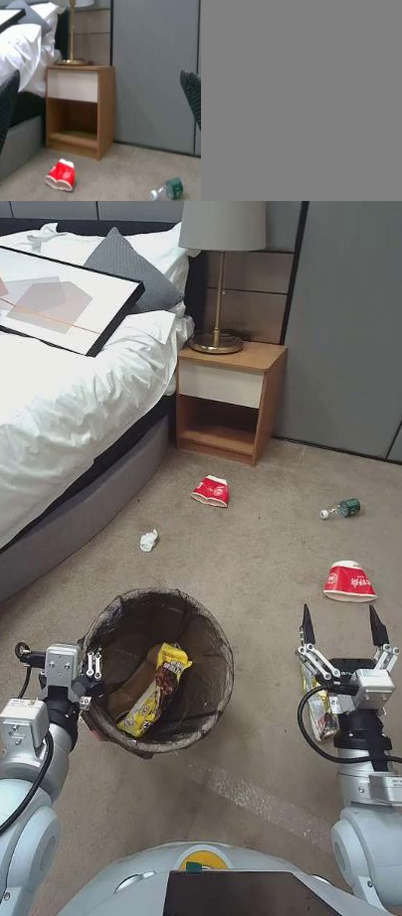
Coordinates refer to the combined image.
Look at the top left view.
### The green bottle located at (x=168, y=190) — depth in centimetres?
roughly 85.1 cm

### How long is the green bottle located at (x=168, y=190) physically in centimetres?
roughly 14.1 cm

